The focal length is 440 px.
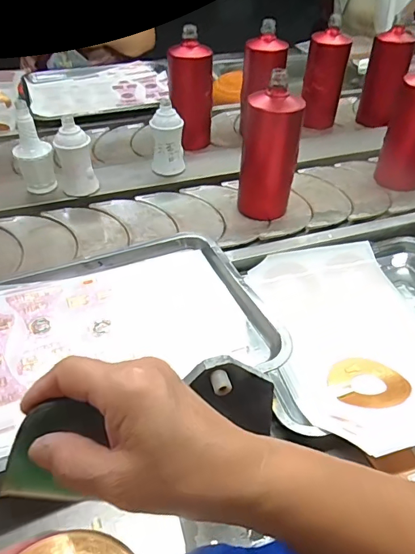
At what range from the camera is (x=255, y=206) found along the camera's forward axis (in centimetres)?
68.9

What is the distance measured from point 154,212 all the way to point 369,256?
34.2 centimetres

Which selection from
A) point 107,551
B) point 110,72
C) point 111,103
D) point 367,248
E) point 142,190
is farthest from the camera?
point 110,72

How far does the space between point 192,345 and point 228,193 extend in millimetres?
365

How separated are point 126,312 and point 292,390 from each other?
20.6 centimetres

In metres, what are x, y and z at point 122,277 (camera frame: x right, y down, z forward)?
(-0.108, 0.001, 0.554)

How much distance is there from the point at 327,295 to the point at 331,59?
1.834 feet

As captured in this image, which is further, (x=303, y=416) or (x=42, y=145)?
(x=42, y=145)

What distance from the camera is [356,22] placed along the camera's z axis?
1642 mm

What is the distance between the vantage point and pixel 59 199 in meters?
0.722

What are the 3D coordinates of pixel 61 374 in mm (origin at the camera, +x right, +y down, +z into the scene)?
(-74, 50, 222)

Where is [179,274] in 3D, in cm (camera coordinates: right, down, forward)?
(-3.6, -0.3, 55.5)

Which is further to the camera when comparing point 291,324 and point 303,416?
point 291,324

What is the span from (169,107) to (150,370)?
614 millimetres

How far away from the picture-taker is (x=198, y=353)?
18.27 inches

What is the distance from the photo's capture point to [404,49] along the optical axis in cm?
90.3

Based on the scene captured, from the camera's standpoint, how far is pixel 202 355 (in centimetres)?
46.3

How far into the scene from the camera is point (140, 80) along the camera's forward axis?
3.581ft

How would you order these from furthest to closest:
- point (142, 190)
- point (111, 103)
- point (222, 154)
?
1. point (111, 103)
2. point (222, 154)
3. point (142, 190)

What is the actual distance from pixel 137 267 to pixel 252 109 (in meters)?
0.277

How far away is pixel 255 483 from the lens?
0.663 feet

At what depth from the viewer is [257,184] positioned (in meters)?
0.666

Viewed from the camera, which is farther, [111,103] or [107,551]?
[111,103]
